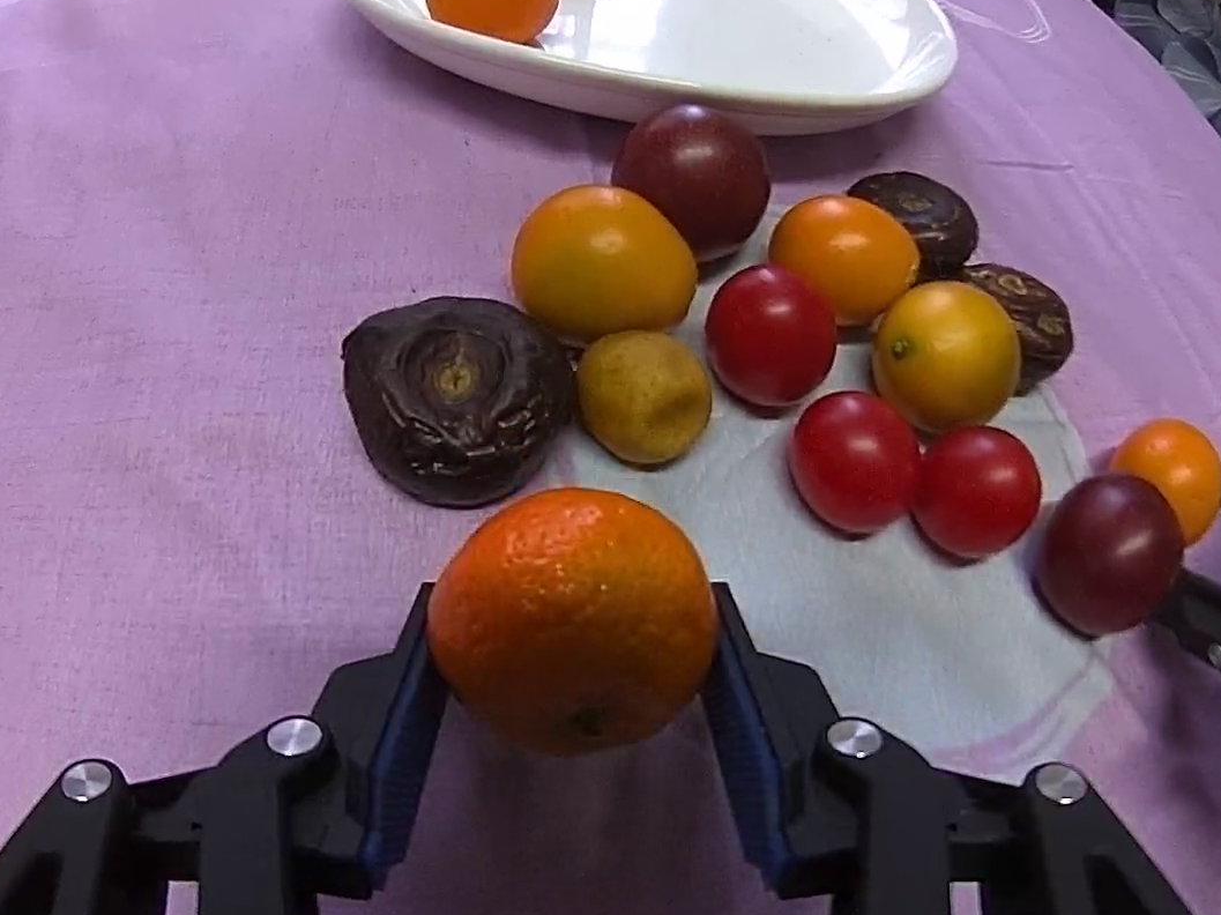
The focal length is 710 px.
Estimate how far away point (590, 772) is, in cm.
11.8
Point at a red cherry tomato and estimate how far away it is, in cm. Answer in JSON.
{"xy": [855, 453], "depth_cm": 13.6}
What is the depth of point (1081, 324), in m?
0.20
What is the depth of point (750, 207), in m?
0.17
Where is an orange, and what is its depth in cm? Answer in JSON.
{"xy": [572, 625], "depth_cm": 8.9}
